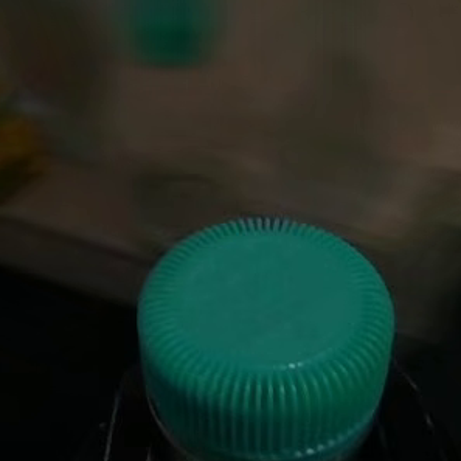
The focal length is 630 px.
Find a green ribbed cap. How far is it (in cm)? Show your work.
Position in the image: (266, 318)
Opposite edges: (142, 348), (390, 348)
Apparent span = 390 - 142 = 248 px
Physical span: about 2.8 cm
Depth = focal length * physical span / apparent span = 630 * 2.8 / 248 = 7.1 cm
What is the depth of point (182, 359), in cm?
6.7
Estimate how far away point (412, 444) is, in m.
0.076
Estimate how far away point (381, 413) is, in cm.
8.1
